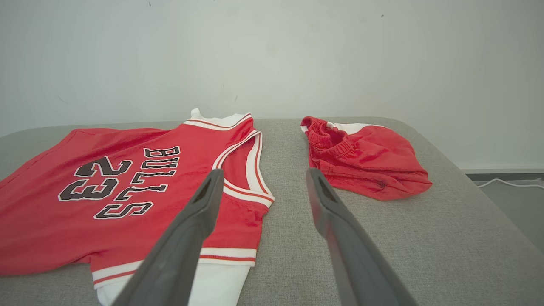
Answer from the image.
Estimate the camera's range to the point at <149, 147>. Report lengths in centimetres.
36.5 centimetres
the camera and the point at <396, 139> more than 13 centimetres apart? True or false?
true
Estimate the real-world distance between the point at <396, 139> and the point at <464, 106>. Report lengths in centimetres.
49.7 centimetres
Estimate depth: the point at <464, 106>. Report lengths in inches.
24.0 inches
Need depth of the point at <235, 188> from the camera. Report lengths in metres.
0.278 metres
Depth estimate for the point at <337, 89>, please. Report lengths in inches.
23.4 inches
